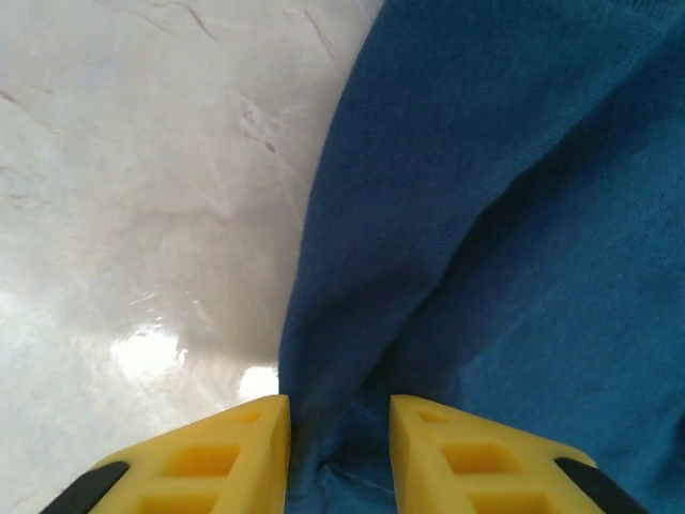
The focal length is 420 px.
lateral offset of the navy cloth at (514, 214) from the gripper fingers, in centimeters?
Just about 3.8 cm to the right.
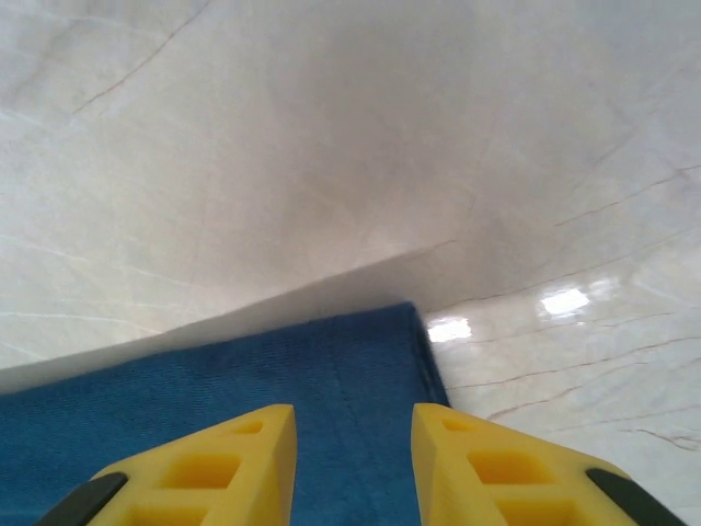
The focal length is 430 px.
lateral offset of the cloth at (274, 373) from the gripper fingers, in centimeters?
Just about 2.1 cm to the left.
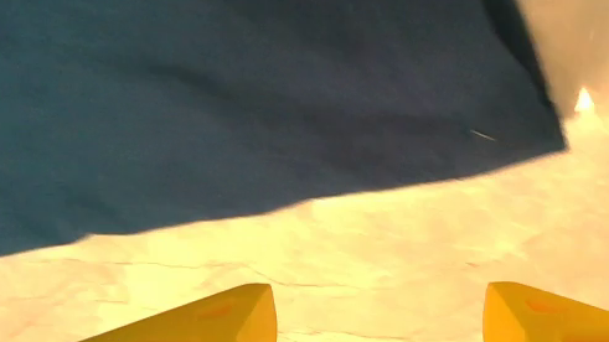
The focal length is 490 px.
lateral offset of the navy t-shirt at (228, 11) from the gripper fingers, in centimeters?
Just about 3.6 cm to the left.
